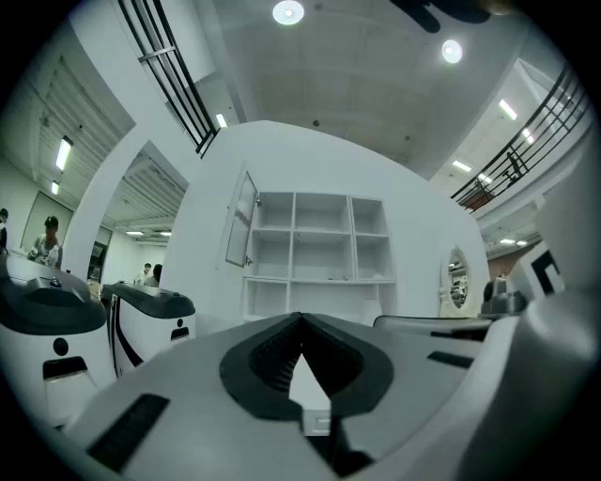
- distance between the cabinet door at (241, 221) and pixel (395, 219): 1.3 m.
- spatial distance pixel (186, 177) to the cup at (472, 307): No cup in view.
